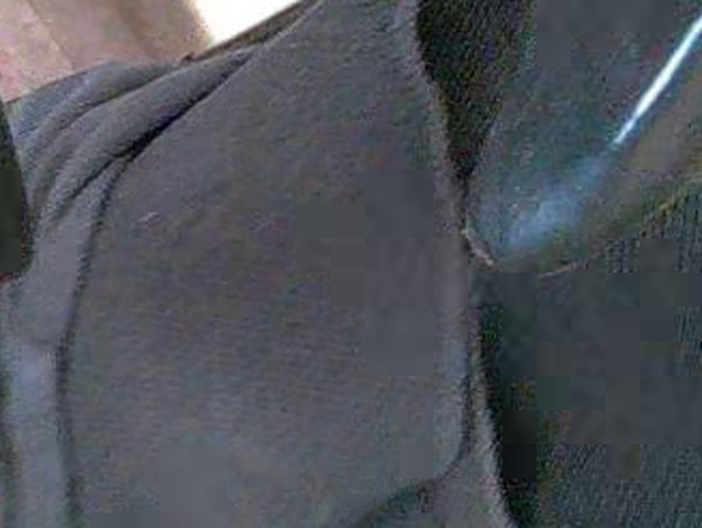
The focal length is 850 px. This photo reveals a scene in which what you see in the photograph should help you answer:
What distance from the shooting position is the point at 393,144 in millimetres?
111

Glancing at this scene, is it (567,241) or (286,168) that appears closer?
(567,241)

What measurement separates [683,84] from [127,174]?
3.41 inches

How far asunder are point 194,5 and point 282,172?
83.8 centimetres

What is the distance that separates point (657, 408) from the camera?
13.5cm

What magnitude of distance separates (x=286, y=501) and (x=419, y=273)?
0.149 ft

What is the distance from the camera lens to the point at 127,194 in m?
0.129

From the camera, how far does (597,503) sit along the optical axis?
0.419 ft

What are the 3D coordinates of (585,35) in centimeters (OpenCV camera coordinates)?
(2.0, -2.0, 7.6)

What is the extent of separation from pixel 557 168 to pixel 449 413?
57 mm

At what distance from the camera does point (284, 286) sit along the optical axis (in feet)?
0.404

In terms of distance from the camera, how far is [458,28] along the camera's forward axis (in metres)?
0.110

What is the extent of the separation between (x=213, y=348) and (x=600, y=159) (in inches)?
2.68

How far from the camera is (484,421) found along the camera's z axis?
5.29 inches

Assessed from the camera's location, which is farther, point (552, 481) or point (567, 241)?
point (552, 481)

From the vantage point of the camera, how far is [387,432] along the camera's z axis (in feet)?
0.433

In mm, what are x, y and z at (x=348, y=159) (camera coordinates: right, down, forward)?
(-1, -14, 115)

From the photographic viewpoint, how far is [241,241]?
4.77 inches

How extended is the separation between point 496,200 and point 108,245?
6.4 cm

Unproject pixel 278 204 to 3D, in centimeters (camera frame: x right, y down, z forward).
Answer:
(-1.1, -0.8, 12.0)
